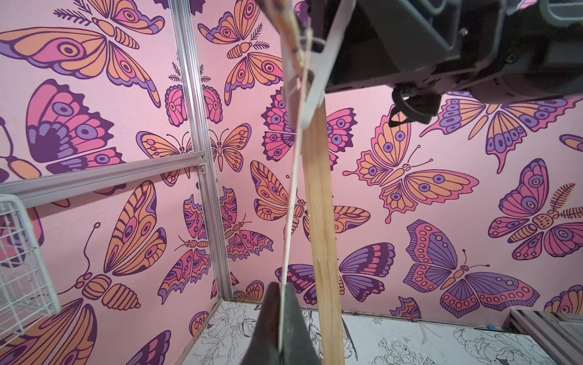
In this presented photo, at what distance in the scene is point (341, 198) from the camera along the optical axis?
0.519 meters

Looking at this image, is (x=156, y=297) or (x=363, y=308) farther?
(x=363, y=308)

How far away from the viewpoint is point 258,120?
0.533 m

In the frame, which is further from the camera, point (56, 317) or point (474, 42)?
point (56, 317)

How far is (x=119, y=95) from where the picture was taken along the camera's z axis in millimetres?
386

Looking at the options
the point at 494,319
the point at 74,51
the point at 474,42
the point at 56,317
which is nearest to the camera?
the point at 474,42

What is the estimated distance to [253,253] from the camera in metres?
0.622

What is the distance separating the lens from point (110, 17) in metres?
0.376

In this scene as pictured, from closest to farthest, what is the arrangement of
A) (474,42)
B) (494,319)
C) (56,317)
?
1. (474,42)
2. (56,317)
3. (494,319)

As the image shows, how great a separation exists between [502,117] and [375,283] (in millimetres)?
441

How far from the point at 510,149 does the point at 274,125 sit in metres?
0.501

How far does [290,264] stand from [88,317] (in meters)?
0.432

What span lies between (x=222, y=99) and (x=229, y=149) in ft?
0.409

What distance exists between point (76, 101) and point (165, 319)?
0.428 meters

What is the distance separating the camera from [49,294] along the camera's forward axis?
14.0 cm

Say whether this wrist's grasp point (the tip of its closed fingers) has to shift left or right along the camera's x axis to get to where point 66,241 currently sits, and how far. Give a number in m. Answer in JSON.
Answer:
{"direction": "left", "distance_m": 0.314}

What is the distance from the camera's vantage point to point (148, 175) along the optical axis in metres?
0.395

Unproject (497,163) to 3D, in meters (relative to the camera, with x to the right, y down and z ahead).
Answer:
(0.446, -0.030, 0.422)

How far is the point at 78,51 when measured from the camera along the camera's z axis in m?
0.326

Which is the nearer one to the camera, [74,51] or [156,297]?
[74,51]

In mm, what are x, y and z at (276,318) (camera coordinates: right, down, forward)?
(-2, 46, 71)

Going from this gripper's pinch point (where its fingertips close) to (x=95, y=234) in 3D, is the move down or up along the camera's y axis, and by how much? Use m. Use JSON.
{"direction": "down", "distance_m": 0.034}

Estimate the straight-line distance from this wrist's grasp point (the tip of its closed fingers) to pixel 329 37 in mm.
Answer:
130

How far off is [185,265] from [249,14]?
1.964 feet

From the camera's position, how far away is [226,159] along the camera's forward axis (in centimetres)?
58.2

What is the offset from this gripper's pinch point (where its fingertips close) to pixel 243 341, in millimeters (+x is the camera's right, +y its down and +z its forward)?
(-91, 306, 384)

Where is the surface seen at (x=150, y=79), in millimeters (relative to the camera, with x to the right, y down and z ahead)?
(-289, -204, 448)
